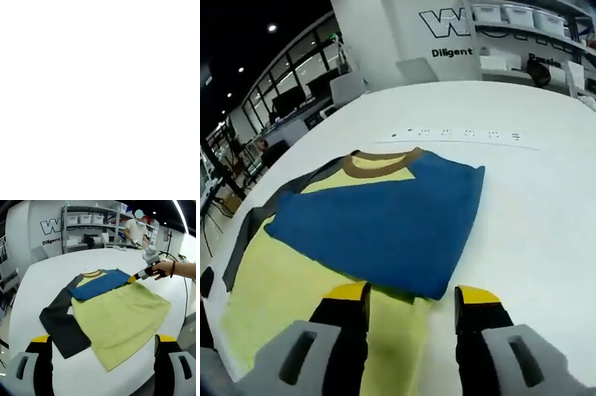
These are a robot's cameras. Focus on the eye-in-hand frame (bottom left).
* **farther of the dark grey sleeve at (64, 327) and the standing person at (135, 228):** The standing person
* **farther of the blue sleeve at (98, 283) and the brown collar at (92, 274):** The brown collar
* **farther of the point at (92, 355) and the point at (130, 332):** The point at (130, 332)
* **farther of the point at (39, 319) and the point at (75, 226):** The point at (75, 226)
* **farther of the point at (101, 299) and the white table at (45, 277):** The white table at (45, 277)
